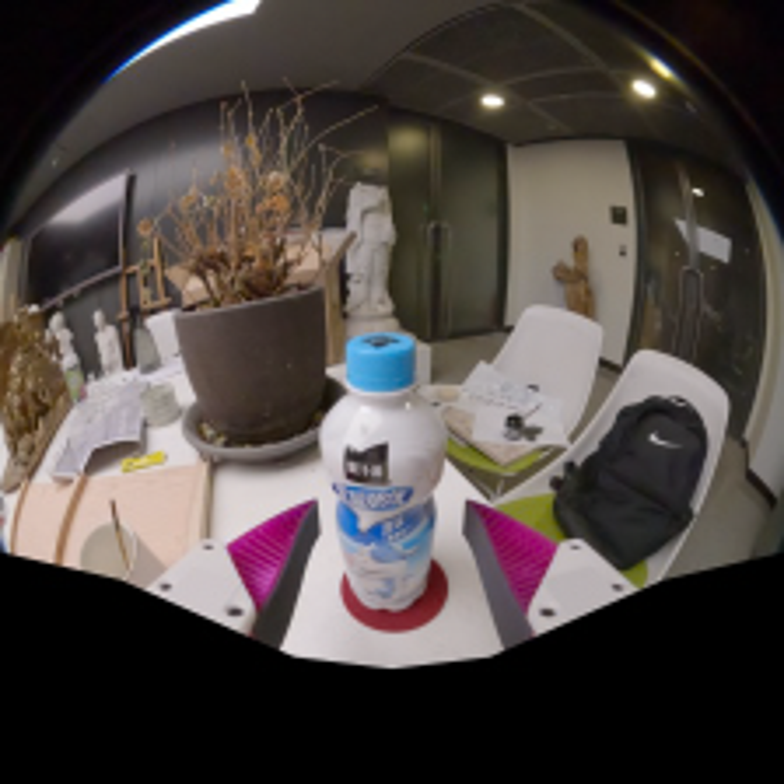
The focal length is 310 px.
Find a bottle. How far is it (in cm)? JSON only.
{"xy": [383, 446], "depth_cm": 11.6}
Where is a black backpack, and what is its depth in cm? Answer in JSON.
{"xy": [628, 498], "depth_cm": 48.1}
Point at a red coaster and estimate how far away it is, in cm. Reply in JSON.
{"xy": [428, 607], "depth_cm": 19.8}
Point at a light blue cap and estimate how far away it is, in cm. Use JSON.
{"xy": [376, 362], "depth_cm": 10.7}
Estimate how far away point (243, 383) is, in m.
0.335
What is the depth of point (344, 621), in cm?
18.8
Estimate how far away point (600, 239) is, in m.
2.468
